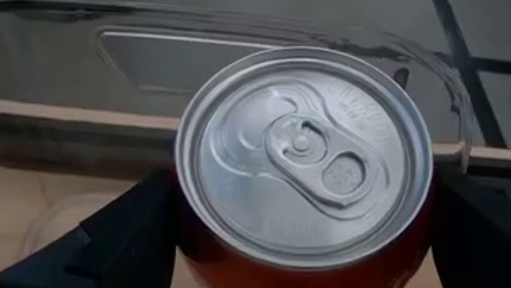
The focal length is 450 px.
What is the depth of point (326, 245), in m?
0.084
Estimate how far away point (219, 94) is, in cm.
10.0
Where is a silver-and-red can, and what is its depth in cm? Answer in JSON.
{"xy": [302, 153], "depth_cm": 9.3}
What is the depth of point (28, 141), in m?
0.220
